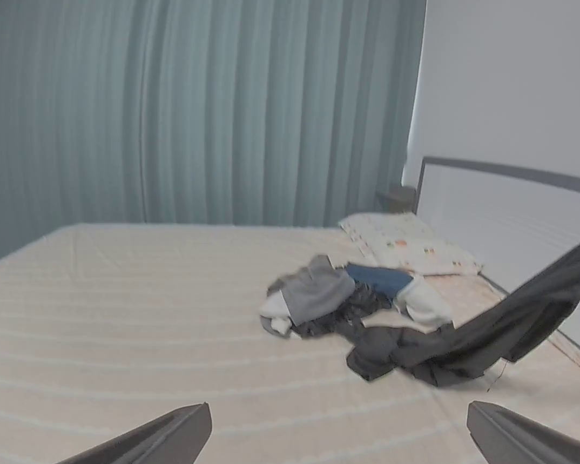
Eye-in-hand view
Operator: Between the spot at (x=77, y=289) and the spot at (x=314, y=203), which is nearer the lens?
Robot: the spot at (x=77, y=289)
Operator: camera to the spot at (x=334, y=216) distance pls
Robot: about 191.3 cm
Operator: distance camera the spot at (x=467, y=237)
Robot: about 102.8 cm
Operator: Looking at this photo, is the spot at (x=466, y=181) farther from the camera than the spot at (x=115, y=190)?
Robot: no
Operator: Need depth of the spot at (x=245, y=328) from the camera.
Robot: about 63.0 cm
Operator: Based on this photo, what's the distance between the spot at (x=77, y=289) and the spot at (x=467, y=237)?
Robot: about 143.0 cm
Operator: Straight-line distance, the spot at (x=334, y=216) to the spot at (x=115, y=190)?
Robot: about 148.5 cm
